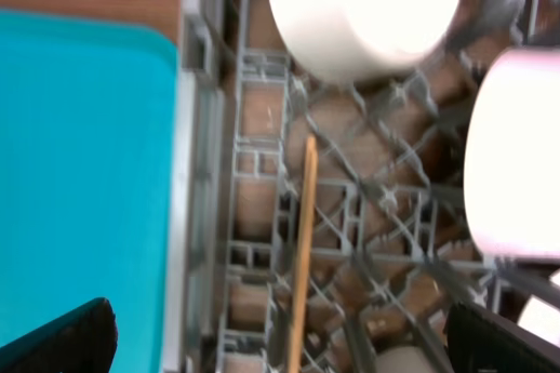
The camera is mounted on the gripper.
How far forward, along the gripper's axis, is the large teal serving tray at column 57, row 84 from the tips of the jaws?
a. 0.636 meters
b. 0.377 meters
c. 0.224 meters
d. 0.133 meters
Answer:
c
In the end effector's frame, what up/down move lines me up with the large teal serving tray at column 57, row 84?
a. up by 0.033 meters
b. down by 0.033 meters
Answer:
a
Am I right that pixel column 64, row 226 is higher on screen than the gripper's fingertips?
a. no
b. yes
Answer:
b
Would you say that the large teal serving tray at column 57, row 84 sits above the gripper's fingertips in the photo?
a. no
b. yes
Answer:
b
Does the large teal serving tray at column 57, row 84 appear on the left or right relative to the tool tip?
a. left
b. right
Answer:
a
